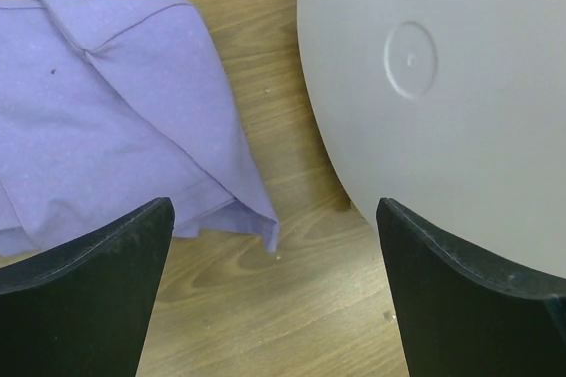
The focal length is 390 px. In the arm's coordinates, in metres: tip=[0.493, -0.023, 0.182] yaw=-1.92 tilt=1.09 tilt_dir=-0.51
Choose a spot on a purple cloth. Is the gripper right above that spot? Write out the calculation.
Purple cloth: at (102, 112)
Going straight down, the gripper lands at: (224, 219)
Error right in the image ≈ -0.085 m
Error up in the image ≈ 0.066 m
Image right, in the arm's axes = (cos(yaw), sin(yaw)) = (cos(-1.92), sin(-1.92)) = (-0.342, -0.940)
Image up, in the arm's axes = (-sin(yaw), cos(yaw)) = (0.940, -0.342)
Move = error right · image right + error up · image up = -0.085 · (-0.342, -0.940) + 0.066 · (0.940, -0.342) = (0.091, 0.057) m
New position = tip + move = (0.493, -0.023) + (0.091, 0.057) = (0.584, 0.034) m
Length of the move = √(0.091² + 0.057²) = 0.107 m
Lined up (within 0.02 m)? 0.107 ≥ 0.02, so no
